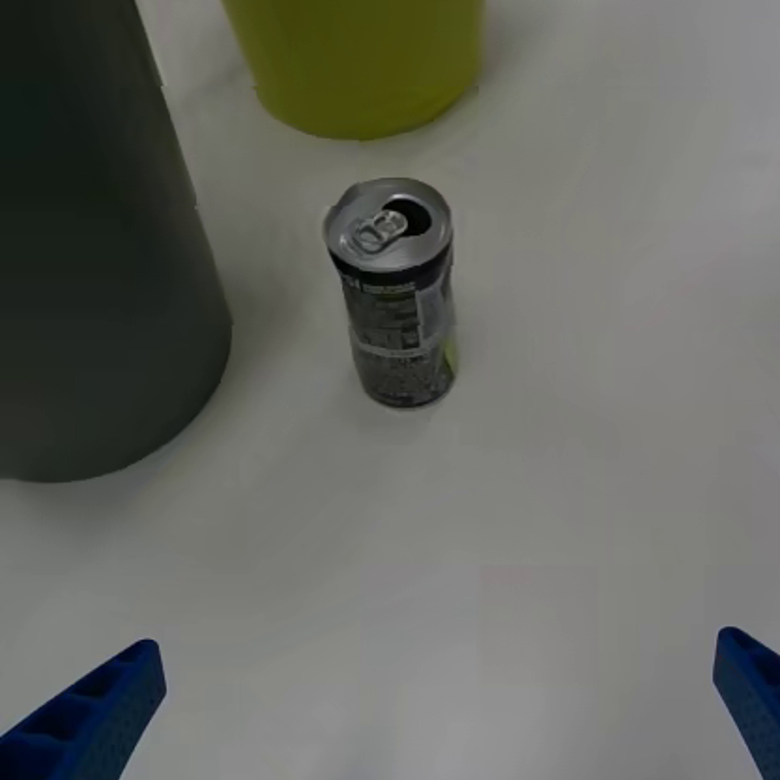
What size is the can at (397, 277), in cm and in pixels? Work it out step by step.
Actual size ≈ 11.1 cm
Edges: (378, 179), (423, 405)
Size in pixels = √((423 - 378)² + (405 - 179)²) = 230 px
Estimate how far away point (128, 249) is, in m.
0.279
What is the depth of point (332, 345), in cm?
39.5
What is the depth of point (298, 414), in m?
0.376
